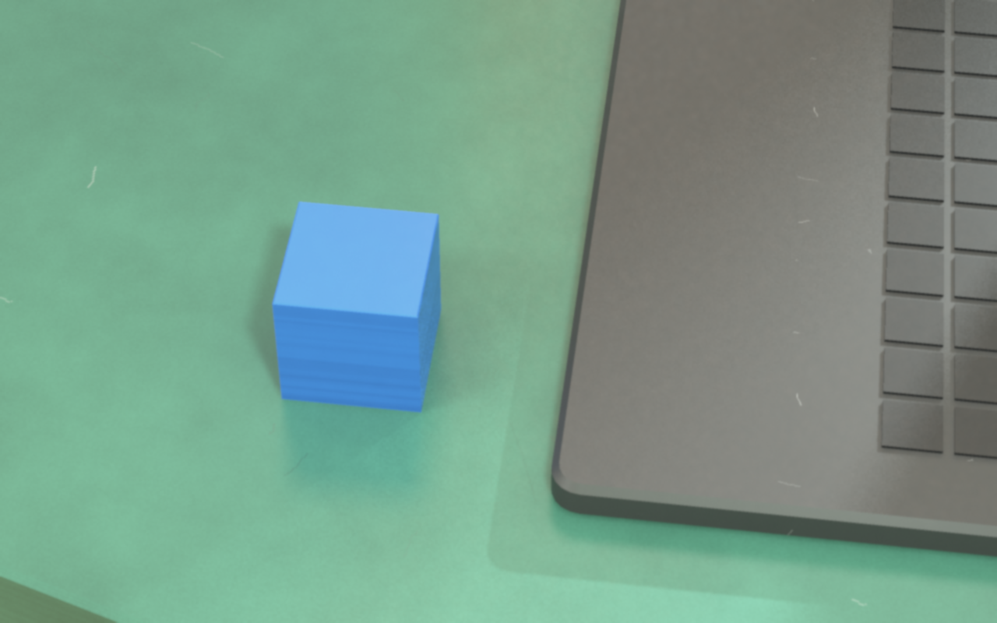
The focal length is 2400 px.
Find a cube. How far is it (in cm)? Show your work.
Position in the image: (358, 306)
Edges: (347, 404), (366, 208)
Span in the image = √((366 - 347)² + (404 - 208)²) = 197 px
Real span ≈ 5.4 cm
Depth = focal length × real span / span in the image = 2400 × 5.4 / 197 = 65.8 cm
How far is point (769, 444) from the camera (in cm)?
63.2
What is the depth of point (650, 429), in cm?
63.5
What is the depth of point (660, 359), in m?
0.65
